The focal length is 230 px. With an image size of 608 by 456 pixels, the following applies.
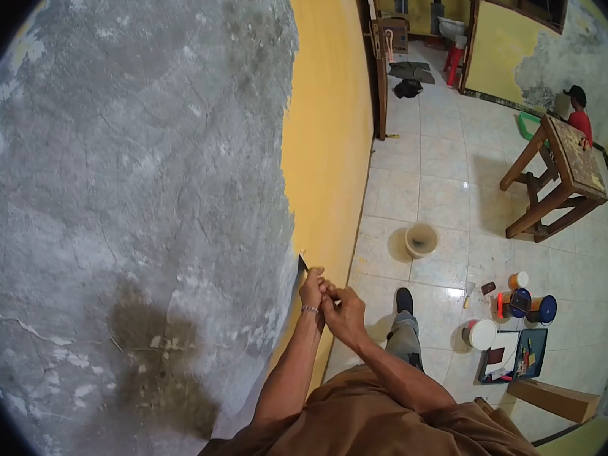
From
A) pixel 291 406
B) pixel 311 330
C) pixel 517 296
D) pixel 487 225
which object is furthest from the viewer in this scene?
pixel 487 225

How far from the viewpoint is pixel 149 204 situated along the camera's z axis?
0.176 meters

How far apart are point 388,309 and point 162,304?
138.3cm

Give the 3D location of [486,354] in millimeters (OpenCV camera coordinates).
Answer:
(1141, 804, 968)

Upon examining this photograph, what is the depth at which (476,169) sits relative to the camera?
58.36 inches

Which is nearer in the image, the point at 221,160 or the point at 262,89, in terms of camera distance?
the point at 221,160

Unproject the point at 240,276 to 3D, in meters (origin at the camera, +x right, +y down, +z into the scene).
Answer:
(-0.095, 0.073, 0.336)

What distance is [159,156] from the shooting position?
17.7 cm

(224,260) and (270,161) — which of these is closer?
(224,260)

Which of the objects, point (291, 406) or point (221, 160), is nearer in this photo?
point (221, 160)

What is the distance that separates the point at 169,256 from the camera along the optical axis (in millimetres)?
206

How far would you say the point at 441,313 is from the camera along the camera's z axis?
1228mm

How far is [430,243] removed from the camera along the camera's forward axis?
4.130ft

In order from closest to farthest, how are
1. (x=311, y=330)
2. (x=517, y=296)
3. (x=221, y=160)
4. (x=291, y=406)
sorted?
(x=221, y=160)
(x=291, y=406)
(x=311, y=330)
(x=517, y=296)

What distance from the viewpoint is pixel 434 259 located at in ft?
4.416

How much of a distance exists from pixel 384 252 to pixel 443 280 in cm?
45.1

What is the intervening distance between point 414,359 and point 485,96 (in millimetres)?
2714

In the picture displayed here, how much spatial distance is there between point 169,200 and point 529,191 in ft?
6.618

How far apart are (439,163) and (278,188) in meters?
1.645

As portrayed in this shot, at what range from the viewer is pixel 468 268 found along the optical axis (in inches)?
49.74

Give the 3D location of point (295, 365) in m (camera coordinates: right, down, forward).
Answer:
(-0.020, 0.260, 0.390)

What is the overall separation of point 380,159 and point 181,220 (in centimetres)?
176.5

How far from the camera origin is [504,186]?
1.311 metres
